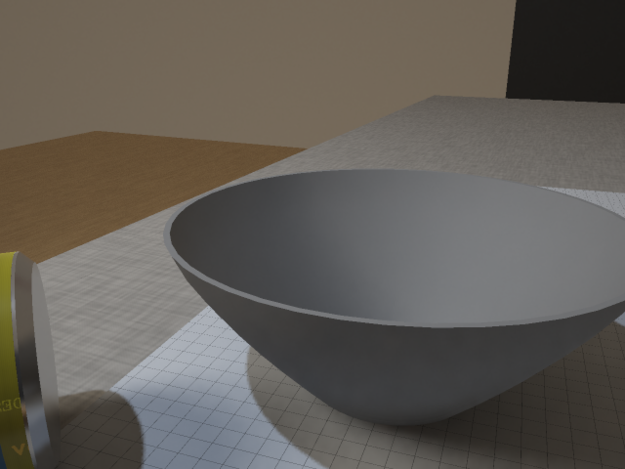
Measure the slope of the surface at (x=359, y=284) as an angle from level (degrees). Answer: 48
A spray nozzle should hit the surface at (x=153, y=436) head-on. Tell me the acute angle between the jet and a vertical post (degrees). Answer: 0
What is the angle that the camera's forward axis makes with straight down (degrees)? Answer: 71
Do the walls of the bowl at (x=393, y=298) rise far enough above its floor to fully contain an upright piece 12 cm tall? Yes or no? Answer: no
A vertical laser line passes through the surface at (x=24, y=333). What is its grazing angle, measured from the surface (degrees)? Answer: 29
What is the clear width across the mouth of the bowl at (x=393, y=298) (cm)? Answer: 18
